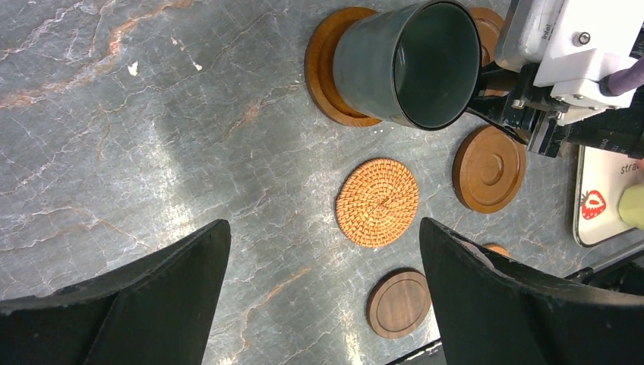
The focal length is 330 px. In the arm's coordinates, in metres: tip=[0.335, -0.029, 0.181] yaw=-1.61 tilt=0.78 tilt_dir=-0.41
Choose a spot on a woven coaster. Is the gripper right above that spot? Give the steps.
Woven coaster: at (377, 203)
Where the gripper would land: (262, 174)
Offset right in the picture ≈ 0.121 m
Offset up in the picture ≈ -0.037 m
Picture right, in the arm's axes = (cos(yaw), sin(yaw)) = (cos(-1.61), sin(-1.61)) = (-0.039, -0.999)
Picture up, in the arm's axes = (-sin(yaw), cos(yaw)) = (0.999, -0.039)
Move = offset right * picture right + offset up * picture up = 0.121 * (-0.039, -0.999) + (-0.037) * (0.999, -0.039) = (-0.042, -0.119) m
New position = tip + move = (0.335, -0.029) + (-0.042, -0.119) = (0.293, -0.148) m
Length of the move = sqrt((-0.042)^2 + (-0.119)^2) = 0.126 m
Lined up (within 0.02 m)? 0.126 >= 0.02, so no
